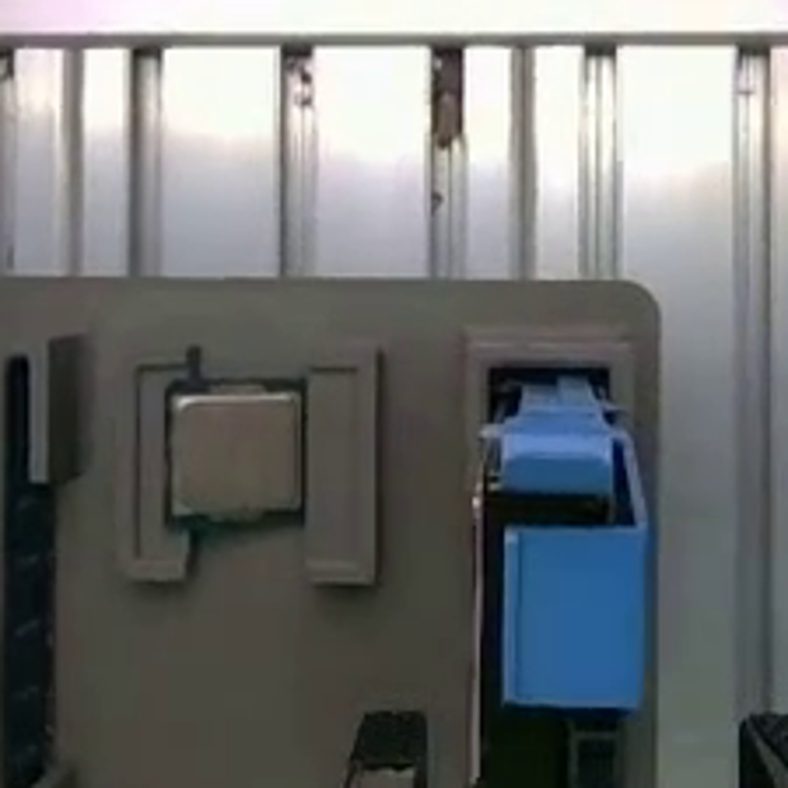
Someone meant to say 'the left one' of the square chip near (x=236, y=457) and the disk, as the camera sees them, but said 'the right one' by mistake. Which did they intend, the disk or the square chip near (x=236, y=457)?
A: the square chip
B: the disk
A: the square chip
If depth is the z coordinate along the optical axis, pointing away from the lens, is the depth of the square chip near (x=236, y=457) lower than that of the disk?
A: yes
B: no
B: no
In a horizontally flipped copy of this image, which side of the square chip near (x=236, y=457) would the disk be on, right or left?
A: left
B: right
A: left
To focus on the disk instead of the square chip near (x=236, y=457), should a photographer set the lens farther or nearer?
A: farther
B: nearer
B: nearer
